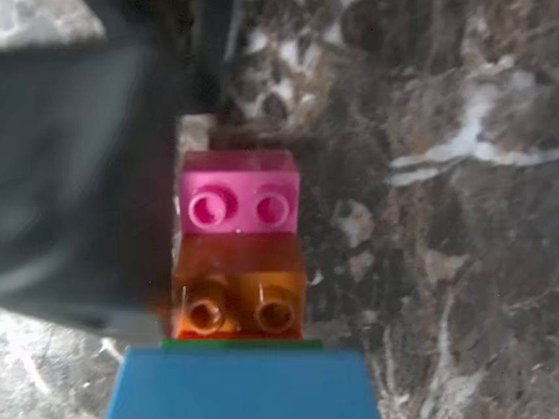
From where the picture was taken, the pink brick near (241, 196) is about 11.3 cm away.
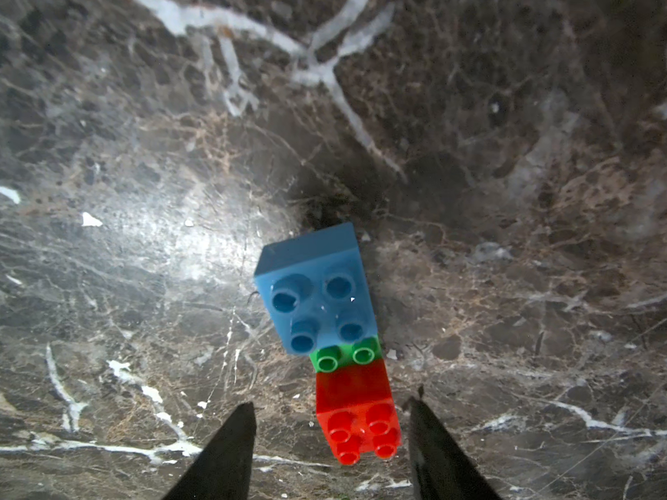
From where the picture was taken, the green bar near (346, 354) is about 12.0 cm away.
